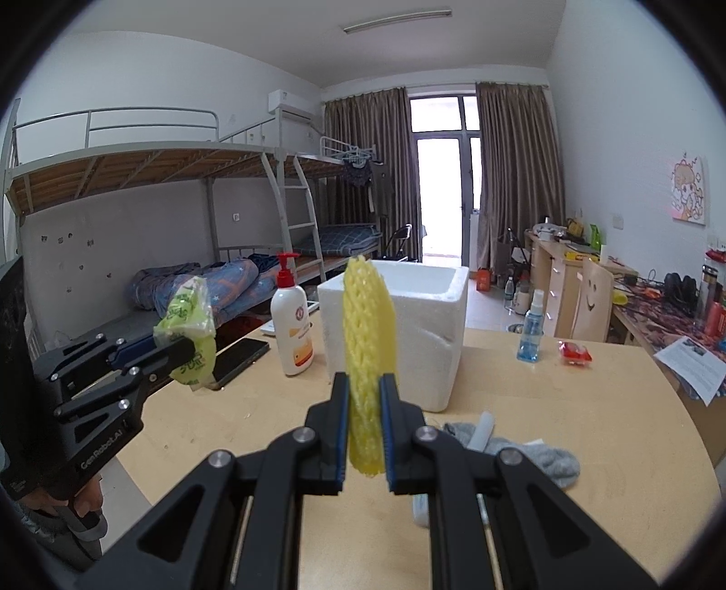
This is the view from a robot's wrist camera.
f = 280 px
Question: Where in the image do you see the lotion pump bottle, and how far from the camera (in millimeters)? If it isn't there, say "N/A".
Answer: (x=293, y=327), 425 mm

Question: Say which is nearer to the lens: the blue spray bottle or pixel (x=425, y=444). If it isn't there, say "N/A".
Answer: pixel (x=425, y=444)

Question: How much distance separates the camera from pixel (x=431, y=206)? (in millimeters) Number only.
Answer: 3634

